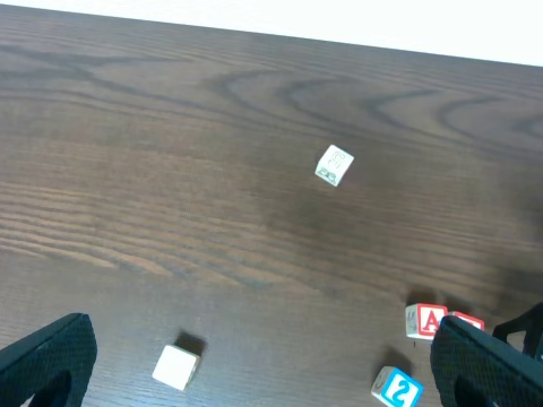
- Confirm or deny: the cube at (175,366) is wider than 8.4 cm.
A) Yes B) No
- B
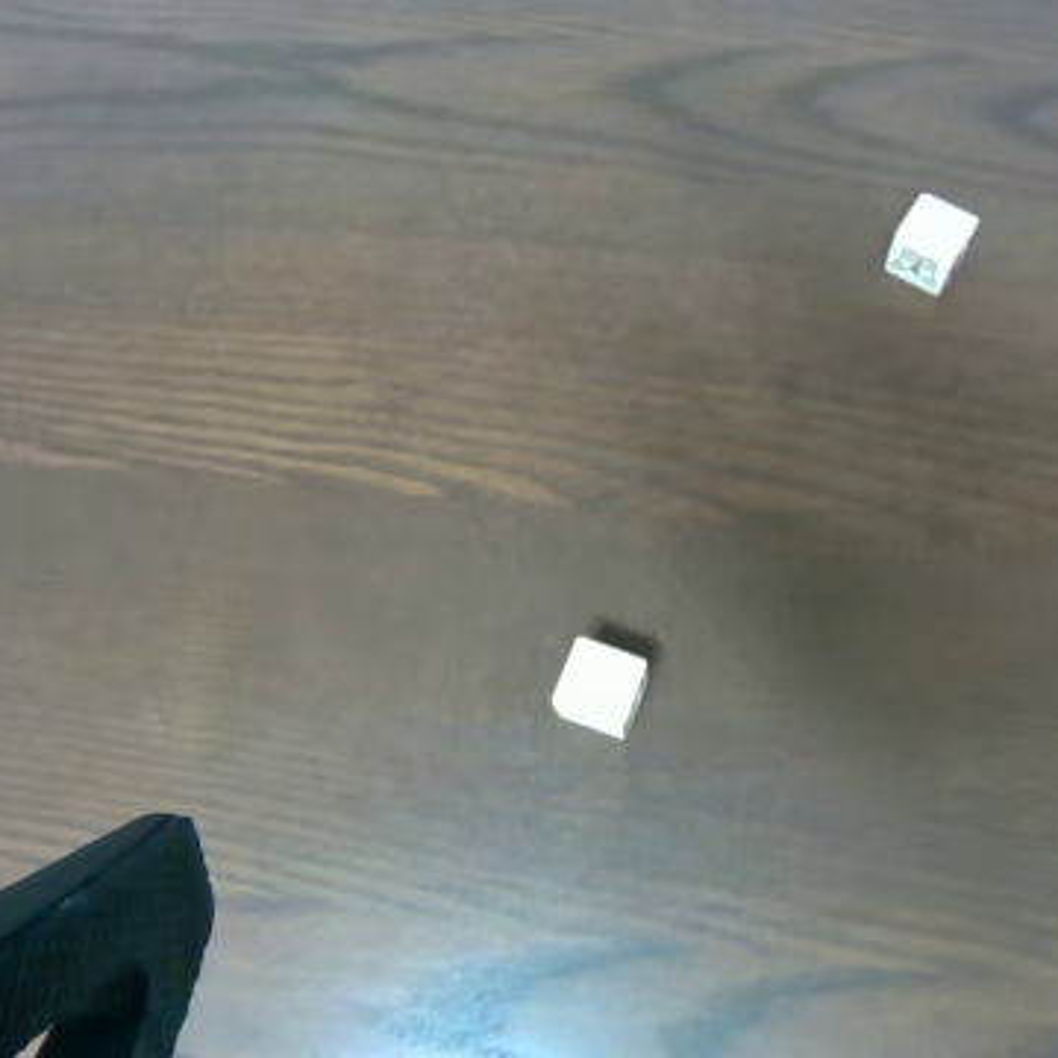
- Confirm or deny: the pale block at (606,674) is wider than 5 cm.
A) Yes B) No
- B
